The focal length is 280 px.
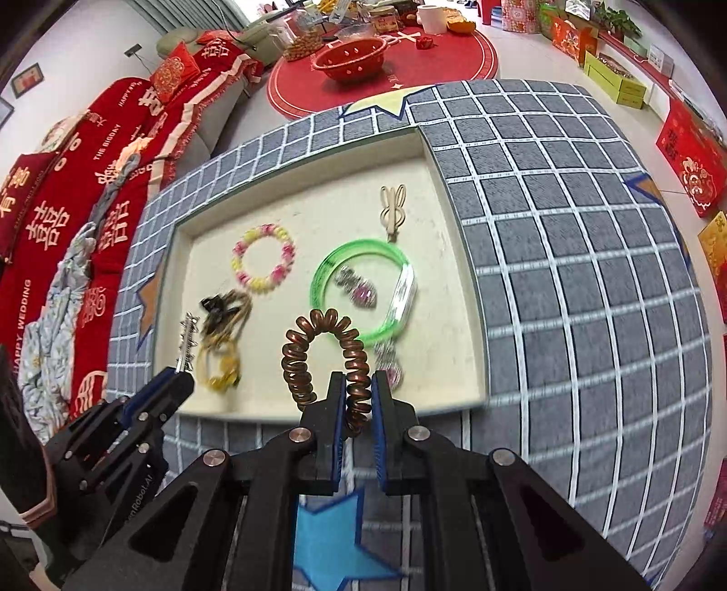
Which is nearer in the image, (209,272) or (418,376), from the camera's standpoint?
(418,376)

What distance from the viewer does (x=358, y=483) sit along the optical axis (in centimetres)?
16.6

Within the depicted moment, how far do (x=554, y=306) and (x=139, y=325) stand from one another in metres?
0.46

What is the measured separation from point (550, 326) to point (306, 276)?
183 millimetres

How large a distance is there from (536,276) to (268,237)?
0.743 ft

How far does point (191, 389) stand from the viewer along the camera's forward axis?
163 millimetres

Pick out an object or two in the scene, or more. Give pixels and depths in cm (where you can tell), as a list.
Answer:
- coppery spiral hair tie (324, 359)
- grey checked worktop (568, 273): 15.4 cm
- cream-lined tray (473, 318)
- pink-and-yellow bead bracelet (264, 258)
- green bangle (359, 291)

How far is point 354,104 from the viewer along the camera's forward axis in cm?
27.5

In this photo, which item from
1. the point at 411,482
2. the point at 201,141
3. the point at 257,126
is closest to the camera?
the point at 411,482

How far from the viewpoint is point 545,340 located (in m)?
0.15

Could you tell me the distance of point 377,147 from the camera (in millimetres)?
210

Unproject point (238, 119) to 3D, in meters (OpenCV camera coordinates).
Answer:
(-0.818, -1.333, 1.488)

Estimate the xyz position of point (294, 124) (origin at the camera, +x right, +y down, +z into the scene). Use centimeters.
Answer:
(-8.1, -24.4, 30.3)

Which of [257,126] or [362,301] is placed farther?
[257,126]

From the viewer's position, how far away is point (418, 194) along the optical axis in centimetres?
20.8

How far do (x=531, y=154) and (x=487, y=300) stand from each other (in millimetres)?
152

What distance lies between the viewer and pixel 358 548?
15.0 centimetres

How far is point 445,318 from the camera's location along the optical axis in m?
0.18
